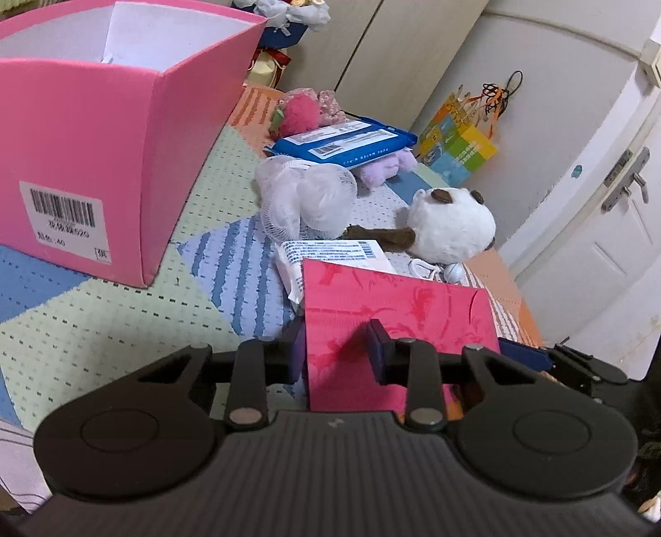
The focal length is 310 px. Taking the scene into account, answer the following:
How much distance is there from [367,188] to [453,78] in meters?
0.948

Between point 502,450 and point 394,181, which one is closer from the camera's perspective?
point 502,450

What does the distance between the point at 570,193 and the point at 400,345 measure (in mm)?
728

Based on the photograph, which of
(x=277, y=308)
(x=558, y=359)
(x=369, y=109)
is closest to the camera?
(x=277, y=308)

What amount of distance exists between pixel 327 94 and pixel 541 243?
66.0 centimetres

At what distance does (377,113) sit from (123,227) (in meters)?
1.100

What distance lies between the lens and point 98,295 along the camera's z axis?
123 mm

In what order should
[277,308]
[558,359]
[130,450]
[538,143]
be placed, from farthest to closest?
1. [538,143]
2. [558,359]
3. [277,308]
4. [130,450]

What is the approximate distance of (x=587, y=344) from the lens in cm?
107.3

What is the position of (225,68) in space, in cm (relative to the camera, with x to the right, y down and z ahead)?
(-6.6, -11.4, 15.7)

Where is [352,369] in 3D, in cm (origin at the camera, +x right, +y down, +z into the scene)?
(1.0, 6.1, 15.4)

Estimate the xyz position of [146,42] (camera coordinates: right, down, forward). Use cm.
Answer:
(-21.9, -25.0, 24.8)

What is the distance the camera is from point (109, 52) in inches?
9.53

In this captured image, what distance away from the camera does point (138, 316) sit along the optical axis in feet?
0.423

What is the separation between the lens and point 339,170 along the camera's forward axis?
19.9 centimetres

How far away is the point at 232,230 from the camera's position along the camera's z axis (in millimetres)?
198

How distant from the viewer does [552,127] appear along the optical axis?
563 mm

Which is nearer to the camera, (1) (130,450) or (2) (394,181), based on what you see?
(1) (130,450)

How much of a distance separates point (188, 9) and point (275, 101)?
19.3 cm

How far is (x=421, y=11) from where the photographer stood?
2.479 ft

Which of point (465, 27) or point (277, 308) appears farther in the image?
point (465, 27)

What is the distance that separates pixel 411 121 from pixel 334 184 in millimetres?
1063

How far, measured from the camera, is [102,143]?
75 mm
